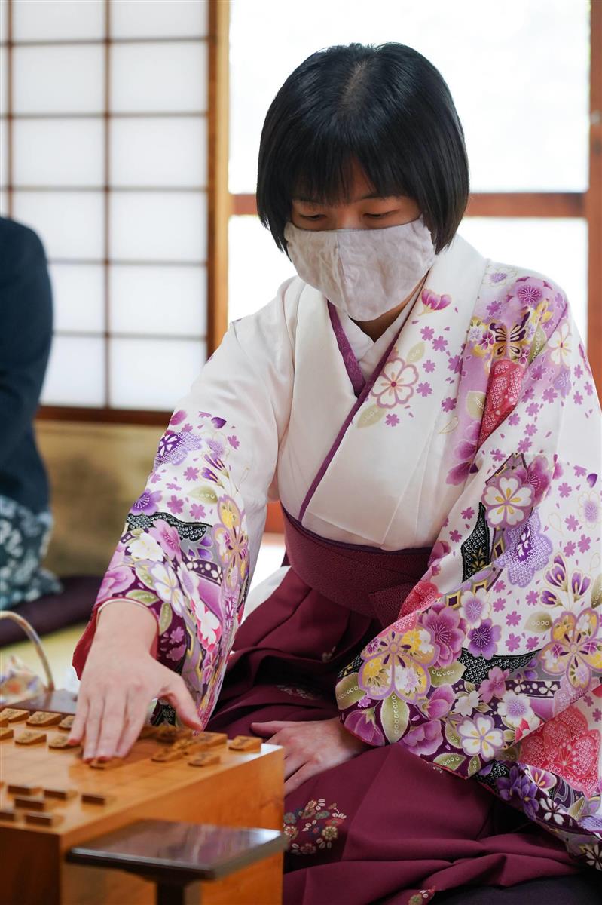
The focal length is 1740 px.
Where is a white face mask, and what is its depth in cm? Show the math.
Location: (362, 264)
Edge pixels: (291, 261), (430, 266)
Size in pixels = √((430 - 291)² + (266 - 261)²) = 139 px
Real size ≈ 14.8 cm
Distance from the camera = focal length · real size / size in pixels = 1740 · 14.8 / 139 = 185.3 cm
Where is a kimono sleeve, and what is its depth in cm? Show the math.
Location: (509, 582)
Edge pixels: (496, 790), (532, 279)
Size in pixels = √((532 - 496)² + (790 - 279)²) = 512 px
Real size ≈ 53.8 cm
Distance from the camera = focal length · real size / size in pixels = 1740 · 53.8 / 512 = 182.8 cm
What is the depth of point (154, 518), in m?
1.772
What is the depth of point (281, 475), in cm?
197.4
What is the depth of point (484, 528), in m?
1.838
